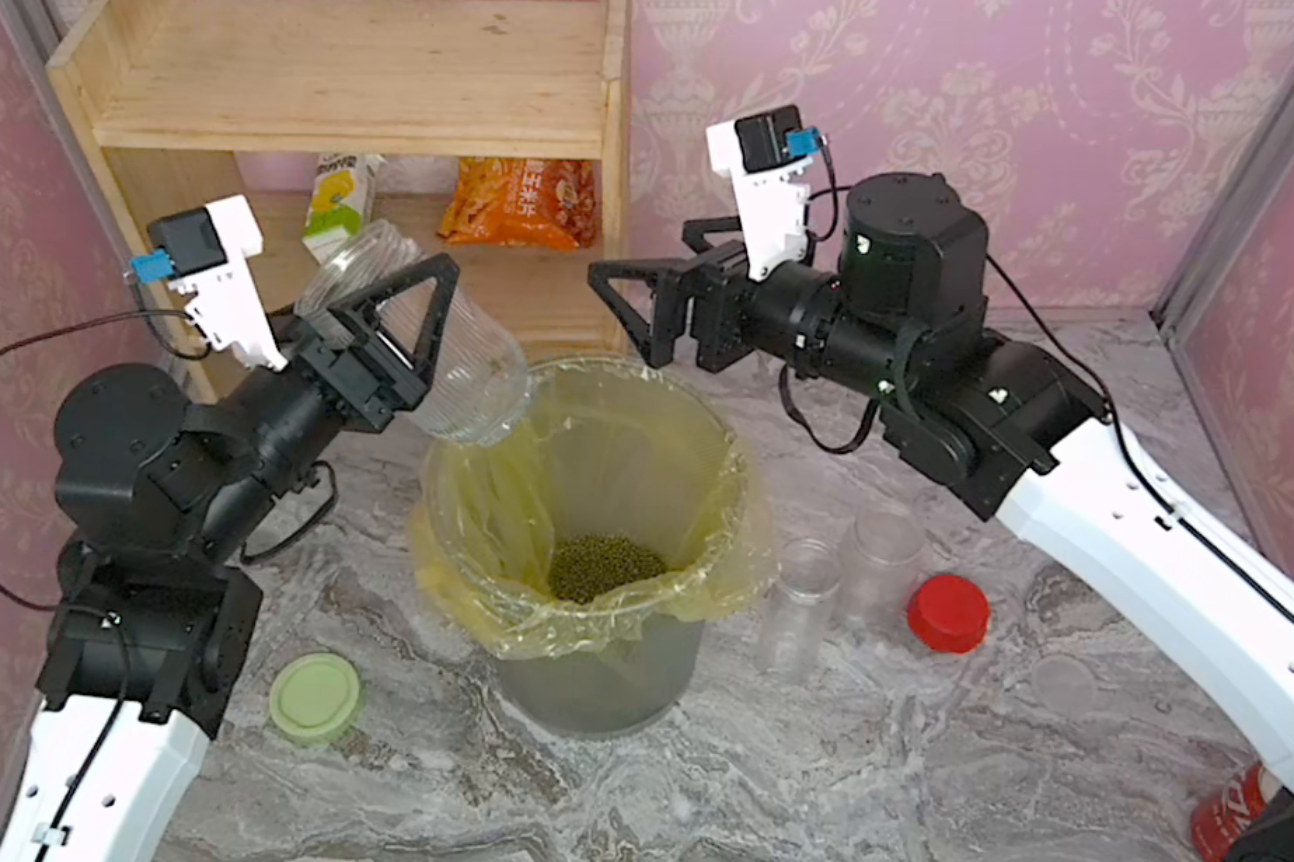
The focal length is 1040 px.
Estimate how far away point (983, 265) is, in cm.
52.1
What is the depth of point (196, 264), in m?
0.526
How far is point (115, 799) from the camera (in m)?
0.442
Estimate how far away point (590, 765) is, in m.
0.894
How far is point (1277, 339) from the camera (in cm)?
108.4
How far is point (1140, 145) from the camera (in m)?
1.080
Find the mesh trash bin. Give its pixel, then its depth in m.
(625, 681), 0.821 m
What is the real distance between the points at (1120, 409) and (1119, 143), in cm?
28.6
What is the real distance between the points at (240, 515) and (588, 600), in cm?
24.3
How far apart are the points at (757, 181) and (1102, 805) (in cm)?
62.8
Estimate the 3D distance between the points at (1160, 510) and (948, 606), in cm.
50.0
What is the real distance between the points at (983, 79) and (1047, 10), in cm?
8.3
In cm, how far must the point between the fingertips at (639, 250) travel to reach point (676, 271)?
10.6
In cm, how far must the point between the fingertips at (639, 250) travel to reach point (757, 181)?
11.3
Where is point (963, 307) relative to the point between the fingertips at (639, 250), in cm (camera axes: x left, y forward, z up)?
-16.1, -15.2, -5.3
